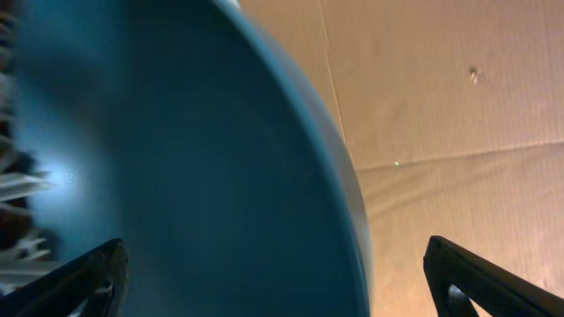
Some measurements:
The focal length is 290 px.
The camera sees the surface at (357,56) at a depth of 45.9 cm.
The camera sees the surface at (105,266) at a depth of 7.6 cm.
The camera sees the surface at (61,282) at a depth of 6.3 cm.
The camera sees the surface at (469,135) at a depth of 42.0 cm.
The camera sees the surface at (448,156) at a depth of 43.7 cm.
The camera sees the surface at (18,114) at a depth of 15.1 cm.
